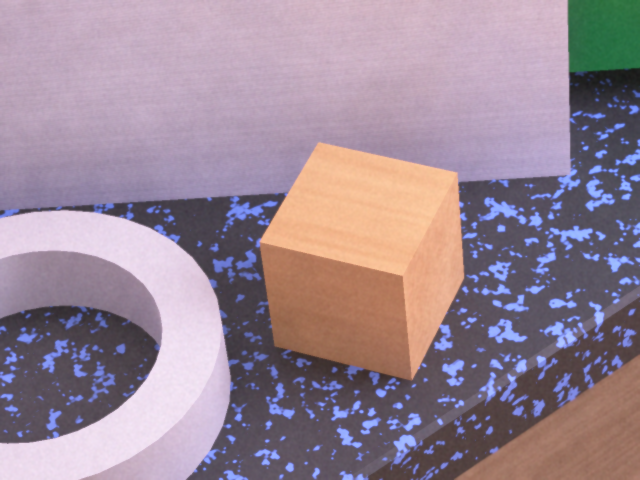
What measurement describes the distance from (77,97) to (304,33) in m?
0.074

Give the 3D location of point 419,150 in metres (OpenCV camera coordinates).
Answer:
(0.031, -0.028, 0.764)

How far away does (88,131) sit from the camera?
0.758 meters

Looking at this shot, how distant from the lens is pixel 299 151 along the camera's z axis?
764 millimetres

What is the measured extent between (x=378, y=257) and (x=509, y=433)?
77 millimetres

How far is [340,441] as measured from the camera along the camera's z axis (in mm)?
701

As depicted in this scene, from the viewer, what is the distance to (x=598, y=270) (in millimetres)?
740

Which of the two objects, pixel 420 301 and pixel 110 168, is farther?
pixel 110 168

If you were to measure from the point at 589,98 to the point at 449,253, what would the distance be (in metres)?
0.102

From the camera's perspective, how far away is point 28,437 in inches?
28.03

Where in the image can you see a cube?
(363, 260)

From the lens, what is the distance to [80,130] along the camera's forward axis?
0.758 meters

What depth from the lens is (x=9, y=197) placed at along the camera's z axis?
77.8 centimetres

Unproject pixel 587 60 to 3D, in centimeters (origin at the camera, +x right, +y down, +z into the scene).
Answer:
(8.5, -5.7, 77.5)

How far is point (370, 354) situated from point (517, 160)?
92 mm

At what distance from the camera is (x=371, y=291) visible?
2.277 feet

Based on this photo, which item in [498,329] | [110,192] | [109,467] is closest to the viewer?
[109,467]

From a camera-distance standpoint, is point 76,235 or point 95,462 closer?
point 95,462
